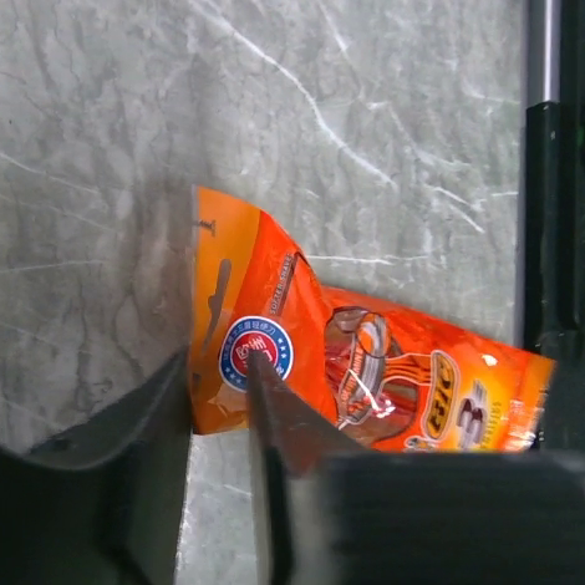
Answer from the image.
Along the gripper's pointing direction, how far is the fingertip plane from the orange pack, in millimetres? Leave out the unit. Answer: 11
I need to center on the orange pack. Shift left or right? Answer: right
